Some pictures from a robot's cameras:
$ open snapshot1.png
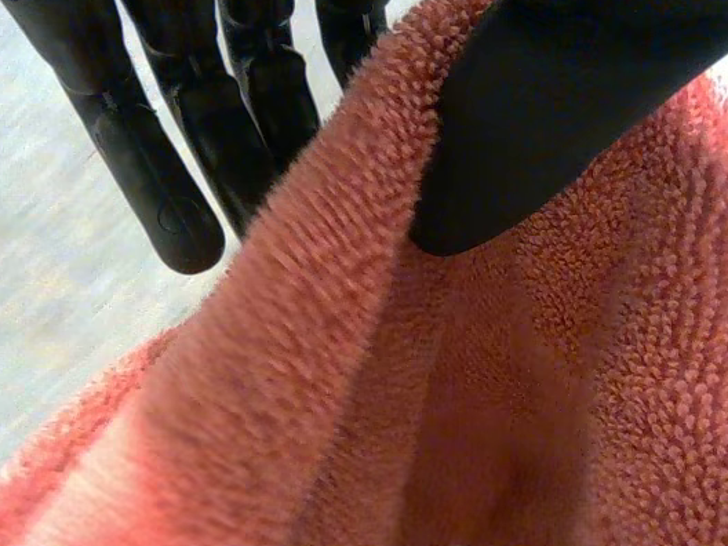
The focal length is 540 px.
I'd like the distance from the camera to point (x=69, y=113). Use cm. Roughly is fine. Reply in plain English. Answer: It's about 45 centimetres away.
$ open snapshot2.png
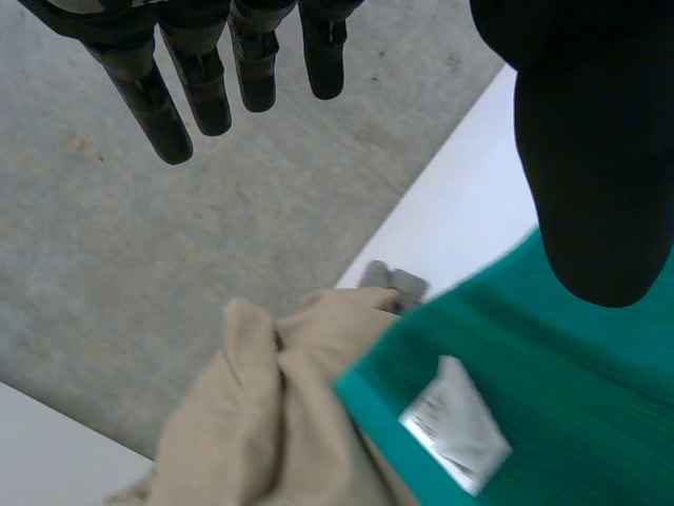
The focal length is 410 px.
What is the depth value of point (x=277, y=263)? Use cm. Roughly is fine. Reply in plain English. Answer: Maybe 64 centimetres.
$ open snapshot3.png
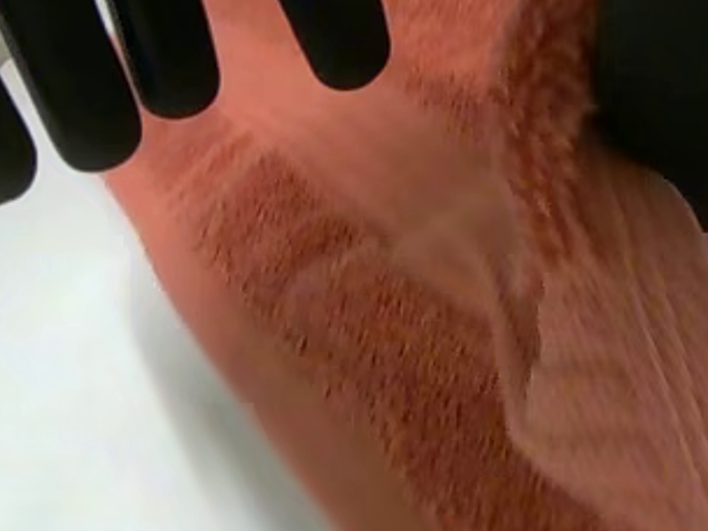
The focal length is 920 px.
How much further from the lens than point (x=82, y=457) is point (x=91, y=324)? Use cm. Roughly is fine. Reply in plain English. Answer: by 4 centimetres
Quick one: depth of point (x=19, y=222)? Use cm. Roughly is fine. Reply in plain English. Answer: It's roughly 35 centimetres from the lens.
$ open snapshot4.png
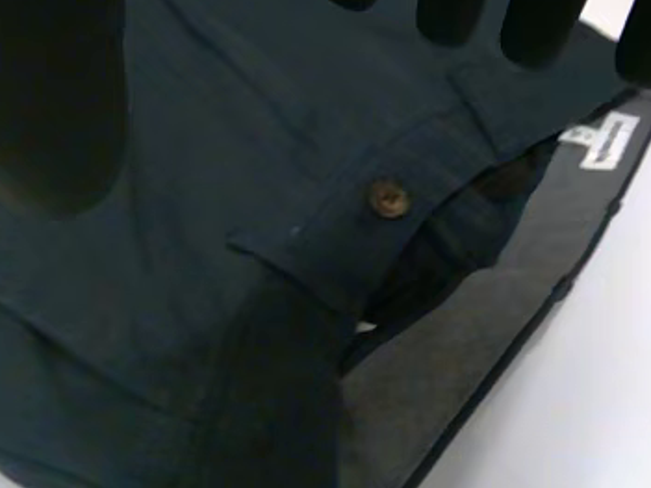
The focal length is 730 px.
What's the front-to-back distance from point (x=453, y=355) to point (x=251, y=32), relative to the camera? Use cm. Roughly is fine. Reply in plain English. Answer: by 9 centimetres
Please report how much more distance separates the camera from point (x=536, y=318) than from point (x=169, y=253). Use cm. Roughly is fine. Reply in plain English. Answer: by 6 centimetres
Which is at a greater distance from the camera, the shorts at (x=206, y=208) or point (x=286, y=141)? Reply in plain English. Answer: Point (x=286, y=141), by depth.
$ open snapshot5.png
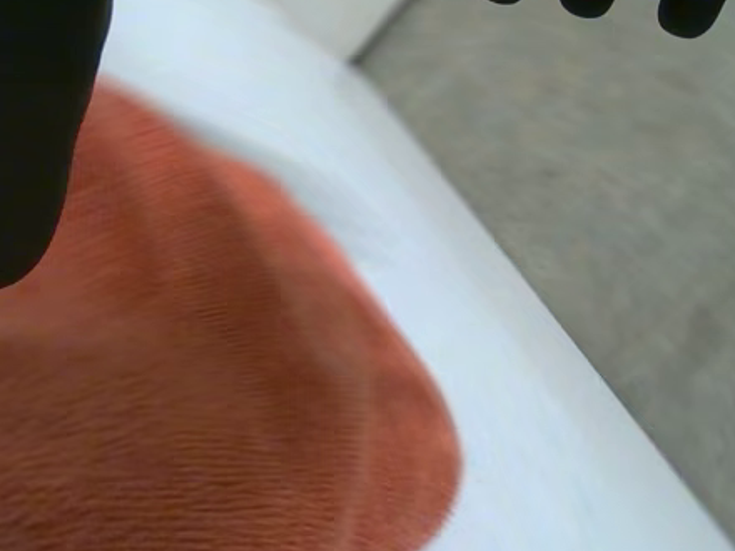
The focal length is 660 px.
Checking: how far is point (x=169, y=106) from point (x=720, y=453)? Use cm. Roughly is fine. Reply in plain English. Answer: Around 55 centimetres, point to point.
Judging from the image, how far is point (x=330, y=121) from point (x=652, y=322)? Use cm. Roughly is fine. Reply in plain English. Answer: They're about 38 centimetres apart.
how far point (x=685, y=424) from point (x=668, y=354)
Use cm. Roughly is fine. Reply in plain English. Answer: approx 7 centimetres
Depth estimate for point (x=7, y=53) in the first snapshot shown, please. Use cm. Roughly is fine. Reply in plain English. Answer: Close to 43 centimetres.
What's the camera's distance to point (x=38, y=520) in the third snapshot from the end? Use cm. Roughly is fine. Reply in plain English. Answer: Looks like 21 centimetres.
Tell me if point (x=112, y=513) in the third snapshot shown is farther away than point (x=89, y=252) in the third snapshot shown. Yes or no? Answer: no
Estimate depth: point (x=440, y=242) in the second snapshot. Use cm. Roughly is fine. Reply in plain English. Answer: Estimated at 45 centimetres.
